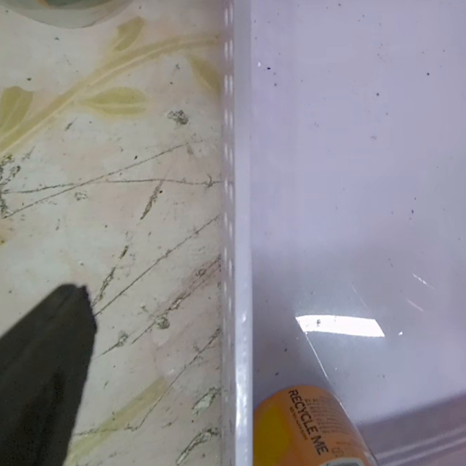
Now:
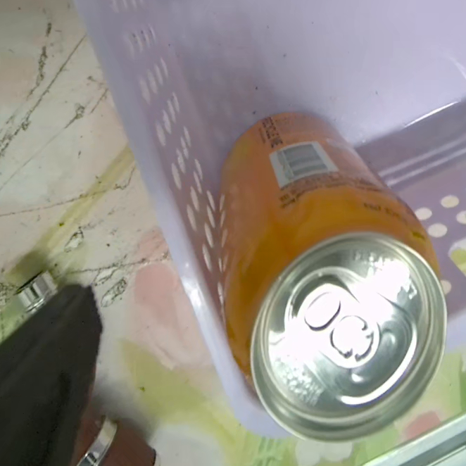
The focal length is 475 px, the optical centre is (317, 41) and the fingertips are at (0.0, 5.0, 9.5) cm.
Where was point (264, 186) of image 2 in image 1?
out of view
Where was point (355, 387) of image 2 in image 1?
out of view
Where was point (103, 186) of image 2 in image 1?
[115, 424]
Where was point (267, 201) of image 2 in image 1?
out of view
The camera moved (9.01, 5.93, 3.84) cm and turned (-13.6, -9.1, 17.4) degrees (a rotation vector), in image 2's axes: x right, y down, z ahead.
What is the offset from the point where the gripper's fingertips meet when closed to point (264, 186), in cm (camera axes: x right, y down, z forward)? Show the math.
Same point in image 1: out of view, so can't triangulate
Depth ≈ 15.6 cm
Right of the camera ≈ -1.7 cm
Down from the camera ≈ 4.4 cm
Offset = (right, down, depth) − fingertips = (-1.7, 4.4, 15.6) − (0.0, 5.0, 9.5) = (-1.7, -0.6, 6.1) cm
Would the fingertips close on that exact spot? no
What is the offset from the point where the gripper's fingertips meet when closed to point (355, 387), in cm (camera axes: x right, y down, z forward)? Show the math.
Same point in image 1: out of view, so can't triangulate
Depth ≈ 12.7 cm
Right of the camera ≈ 1.0 cm
Down from the camera ≈ 8.7 cm
Offset = (right, down, depth) − fingertips = (1.0, 8.7, 12.7) − (0.0, 5.0, 9.5) = (1.0, 3.7, 3.2) cm
Would the fingertips close on that exact spot? no
